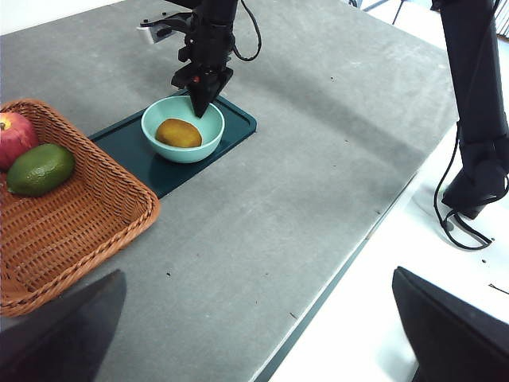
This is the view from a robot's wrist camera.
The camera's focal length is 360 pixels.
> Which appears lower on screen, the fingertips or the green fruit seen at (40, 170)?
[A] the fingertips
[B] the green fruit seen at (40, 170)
[A] the fingertips
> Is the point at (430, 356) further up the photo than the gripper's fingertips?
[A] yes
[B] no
[B] no
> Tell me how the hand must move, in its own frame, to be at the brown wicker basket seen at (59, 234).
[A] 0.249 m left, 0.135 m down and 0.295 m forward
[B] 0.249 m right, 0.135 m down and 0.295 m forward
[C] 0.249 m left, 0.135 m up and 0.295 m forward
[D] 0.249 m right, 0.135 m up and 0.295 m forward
[A] 0.249 m left, 0.135 m down and 0.295 m forward
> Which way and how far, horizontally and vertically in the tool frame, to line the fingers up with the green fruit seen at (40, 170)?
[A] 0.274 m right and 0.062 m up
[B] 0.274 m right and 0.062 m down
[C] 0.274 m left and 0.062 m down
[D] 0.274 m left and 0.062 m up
[C] 0.274 m left and 0.062 m down
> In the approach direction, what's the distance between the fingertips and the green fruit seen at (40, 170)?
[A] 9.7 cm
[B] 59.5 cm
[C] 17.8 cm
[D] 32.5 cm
[D] 32.5 cm
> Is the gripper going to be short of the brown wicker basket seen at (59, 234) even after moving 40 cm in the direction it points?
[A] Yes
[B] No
[B] No
